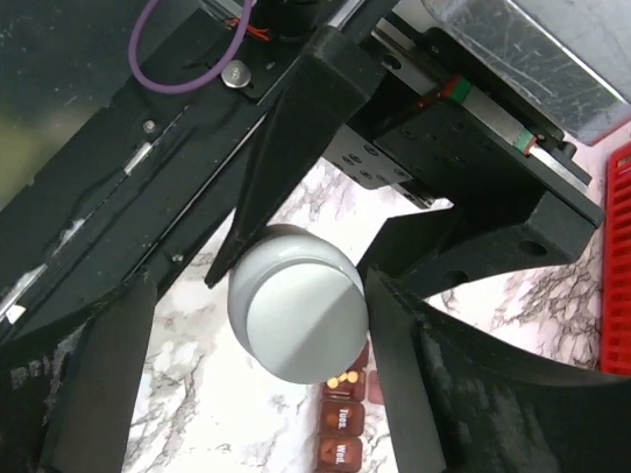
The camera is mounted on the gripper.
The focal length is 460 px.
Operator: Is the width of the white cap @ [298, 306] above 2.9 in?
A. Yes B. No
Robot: B
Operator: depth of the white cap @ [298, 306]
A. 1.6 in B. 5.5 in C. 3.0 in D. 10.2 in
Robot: B
